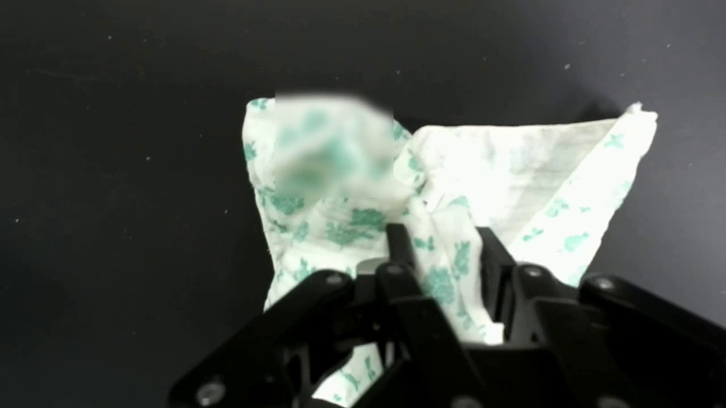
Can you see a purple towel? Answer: no
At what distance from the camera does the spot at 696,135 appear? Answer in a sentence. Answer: I'd say 17.6 cm.
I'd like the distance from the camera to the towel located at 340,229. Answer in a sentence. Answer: The depth is 18.1 cm.
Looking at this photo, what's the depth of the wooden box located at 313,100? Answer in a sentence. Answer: I can't see the wooden box here.
